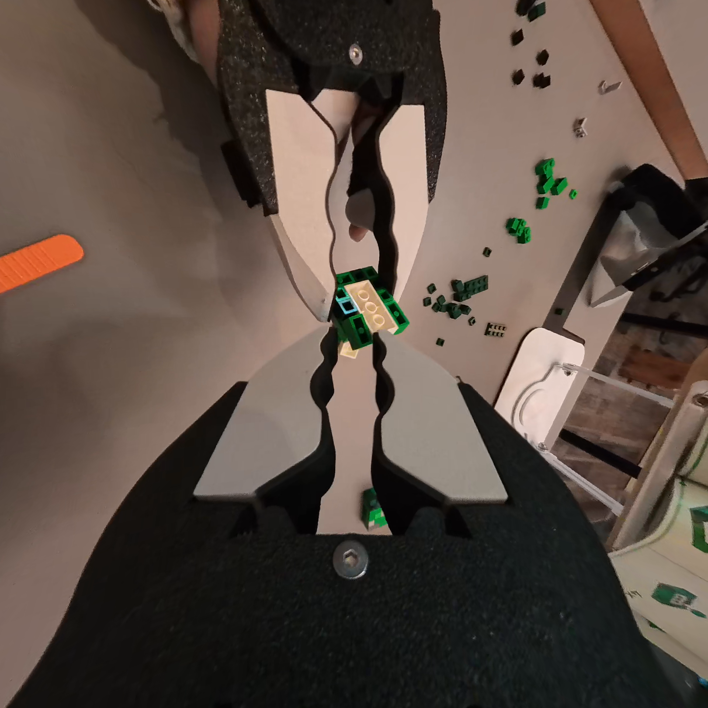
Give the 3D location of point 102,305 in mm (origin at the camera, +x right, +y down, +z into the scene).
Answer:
(-165, -32, 194)

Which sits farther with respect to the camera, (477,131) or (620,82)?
(620,82)

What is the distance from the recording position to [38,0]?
146 millimetres

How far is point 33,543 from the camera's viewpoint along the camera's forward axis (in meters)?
0.219

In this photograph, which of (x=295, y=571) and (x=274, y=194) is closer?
(x=295, y=571)

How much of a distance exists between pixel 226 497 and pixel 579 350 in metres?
0.552

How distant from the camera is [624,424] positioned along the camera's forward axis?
7.838 ft

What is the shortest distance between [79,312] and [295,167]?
175mm

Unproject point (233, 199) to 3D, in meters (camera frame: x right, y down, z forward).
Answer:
(-0.084, -0.108, 0.208)

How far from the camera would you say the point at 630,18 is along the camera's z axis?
0.282m

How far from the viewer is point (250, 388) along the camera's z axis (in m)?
0.091

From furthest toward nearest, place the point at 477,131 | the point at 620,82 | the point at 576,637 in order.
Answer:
the point at 620,82, the point at 477,131, the point at 576,637

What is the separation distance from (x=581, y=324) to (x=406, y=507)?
0.510 m

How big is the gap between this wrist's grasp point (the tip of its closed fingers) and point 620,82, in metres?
0.455

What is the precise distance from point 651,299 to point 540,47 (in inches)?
96.61

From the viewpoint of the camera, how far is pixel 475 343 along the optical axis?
361mm

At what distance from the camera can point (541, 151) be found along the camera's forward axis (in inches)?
12.33

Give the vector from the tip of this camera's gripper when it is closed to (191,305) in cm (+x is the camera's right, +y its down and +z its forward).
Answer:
(-11.9, -2.6, 7.4)

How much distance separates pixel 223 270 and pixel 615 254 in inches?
20.61

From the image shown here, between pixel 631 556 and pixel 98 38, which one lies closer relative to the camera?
pixel 98 38

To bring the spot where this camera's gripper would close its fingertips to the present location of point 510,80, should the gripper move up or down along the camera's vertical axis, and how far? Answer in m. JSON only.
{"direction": "up", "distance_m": 0.240}

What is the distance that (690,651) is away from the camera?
11.87 inches

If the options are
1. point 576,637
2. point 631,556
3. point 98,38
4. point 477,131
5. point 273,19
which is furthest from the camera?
point 631,556

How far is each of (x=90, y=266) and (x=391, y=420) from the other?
0.216m

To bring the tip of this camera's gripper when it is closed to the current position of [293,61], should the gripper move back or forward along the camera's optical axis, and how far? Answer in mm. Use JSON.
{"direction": "back", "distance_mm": 32}

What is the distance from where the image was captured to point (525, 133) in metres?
0.296

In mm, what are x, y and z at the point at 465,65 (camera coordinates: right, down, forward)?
(94, -242, 249)
